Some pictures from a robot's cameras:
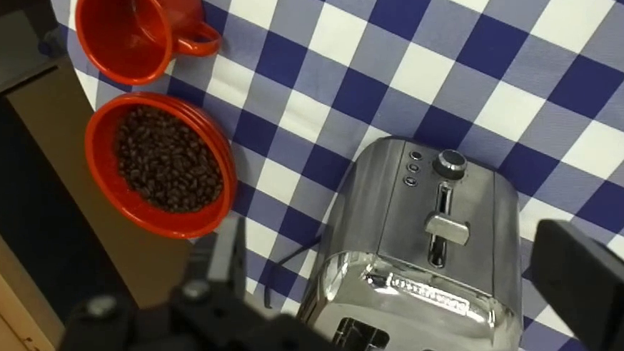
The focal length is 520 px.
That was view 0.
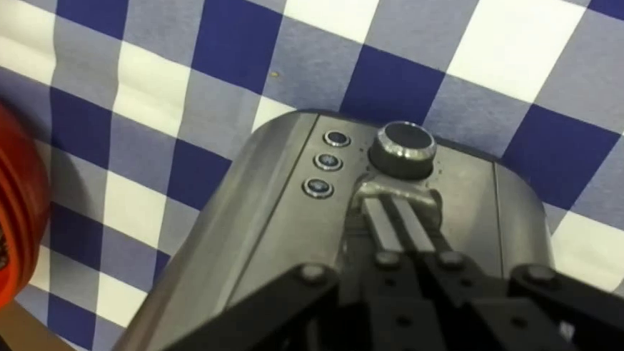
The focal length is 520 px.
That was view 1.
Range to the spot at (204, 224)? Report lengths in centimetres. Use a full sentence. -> Looking through the camera, the spot at (204, 224) is about 20.3 cm away.
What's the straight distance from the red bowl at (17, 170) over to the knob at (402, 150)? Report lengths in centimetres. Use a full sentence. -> The straight-line distance between the red bowl at (17, 170) and the knob at (402, 150) is 20.2 cm.
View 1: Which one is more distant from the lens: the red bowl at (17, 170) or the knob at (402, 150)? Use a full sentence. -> Of the red bowl at (17, 170) and the knob at (402, 150), the one sitting further away is the red bowl.
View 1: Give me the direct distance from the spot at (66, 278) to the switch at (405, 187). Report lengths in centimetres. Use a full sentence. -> The direct distance between the spot at (66, 278) and the switch at (405, 187) works out to 28.6 cm.
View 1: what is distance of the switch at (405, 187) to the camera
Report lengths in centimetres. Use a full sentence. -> The switch at (405, 187) appears at a camera distance of 19.9 cm.
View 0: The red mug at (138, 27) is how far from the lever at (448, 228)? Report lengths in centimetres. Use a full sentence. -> A string stretched from the lever at (448, 228) to the red mug at (138, 27) would measure 34.1 cm.
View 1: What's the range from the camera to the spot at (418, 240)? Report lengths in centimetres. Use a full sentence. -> The spot at (418, 240) lies at roughly 14.3 cm from the camera.
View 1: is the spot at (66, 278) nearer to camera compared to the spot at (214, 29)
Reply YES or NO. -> NO
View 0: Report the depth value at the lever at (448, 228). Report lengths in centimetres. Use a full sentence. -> The lever at (448, 228) is at a depth of 36.6 cm.
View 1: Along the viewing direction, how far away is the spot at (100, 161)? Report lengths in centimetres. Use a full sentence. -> The scene depth at the spot at (100, 161) is 32.0 cm.
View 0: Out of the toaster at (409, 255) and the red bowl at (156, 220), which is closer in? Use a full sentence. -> Comparing how far the toaster at (409, 255) and the red bowl at (156, 220) are from the camera, the nearer is the toaster.
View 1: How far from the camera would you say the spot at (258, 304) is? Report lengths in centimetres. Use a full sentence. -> From where the picture was taken, the spot at (258, 304) is about 10.9 cm away.
